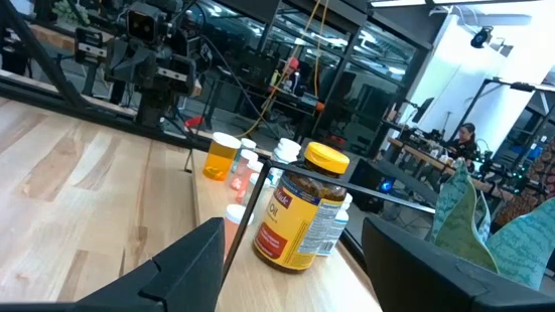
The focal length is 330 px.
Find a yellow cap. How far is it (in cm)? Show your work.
Position in the image: (323, 156)
Edges: (306, 148), (346, 168)
Size in the image = sqrt((346 - 306)**2 + (168 - 148)**2) = 45 px
True size ~ 4.3 cm
Distance = focal length * true size / size in the image = 330 * 4.3 / 45 = 31.5 cm
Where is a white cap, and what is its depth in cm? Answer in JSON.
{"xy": [223, 139], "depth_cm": 52.0}
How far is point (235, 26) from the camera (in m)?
4.20
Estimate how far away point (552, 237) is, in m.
0.28
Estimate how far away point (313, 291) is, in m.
0.34
